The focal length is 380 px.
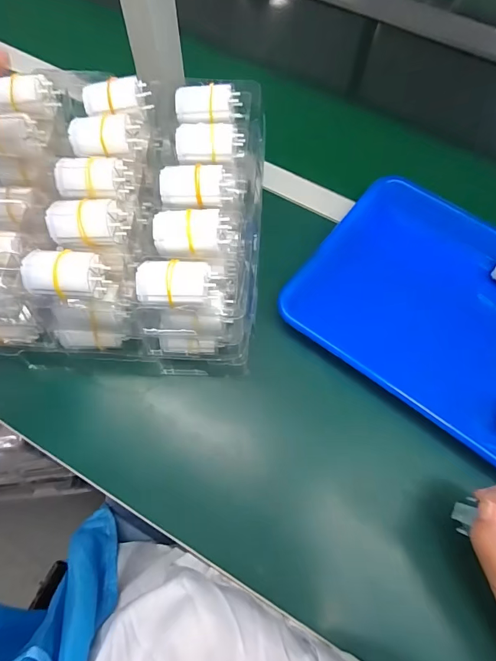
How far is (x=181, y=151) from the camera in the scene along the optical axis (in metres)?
0.39

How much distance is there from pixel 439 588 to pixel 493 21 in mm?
1332

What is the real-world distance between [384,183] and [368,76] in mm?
1049

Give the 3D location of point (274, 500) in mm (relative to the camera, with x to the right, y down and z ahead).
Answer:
(32, 209, 452)

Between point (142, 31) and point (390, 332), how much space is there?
44.8 centimetres

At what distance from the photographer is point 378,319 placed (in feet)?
1.68

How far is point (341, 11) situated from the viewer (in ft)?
3.77

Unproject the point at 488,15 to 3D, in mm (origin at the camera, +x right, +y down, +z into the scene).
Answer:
(620, -810, 1033)

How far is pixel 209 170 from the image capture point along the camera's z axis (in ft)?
1.17

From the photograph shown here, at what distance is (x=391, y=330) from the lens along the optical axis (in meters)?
0.51

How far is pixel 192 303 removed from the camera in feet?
1.04

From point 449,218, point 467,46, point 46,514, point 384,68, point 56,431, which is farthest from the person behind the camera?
point 384,68

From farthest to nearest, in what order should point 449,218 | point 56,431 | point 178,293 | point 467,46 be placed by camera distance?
point 467,46 → point 449,218 → point 56,431 → point 178,293

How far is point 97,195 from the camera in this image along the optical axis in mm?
366

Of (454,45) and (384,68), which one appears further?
(384,68)

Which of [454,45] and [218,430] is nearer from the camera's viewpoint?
[218,430]

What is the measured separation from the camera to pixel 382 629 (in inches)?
13.97

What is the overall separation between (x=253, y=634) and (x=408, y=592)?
21.5 centimetres

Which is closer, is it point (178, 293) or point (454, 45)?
point (178, 293)

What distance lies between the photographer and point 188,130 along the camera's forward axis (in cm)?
38.5

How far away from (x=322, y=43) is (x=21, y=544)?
175.7 centimetres

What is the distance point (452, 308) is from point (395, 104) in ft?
3.70

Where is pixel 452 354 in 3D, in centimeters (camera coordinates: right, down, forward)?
(25.6, 3.2, 47.7)
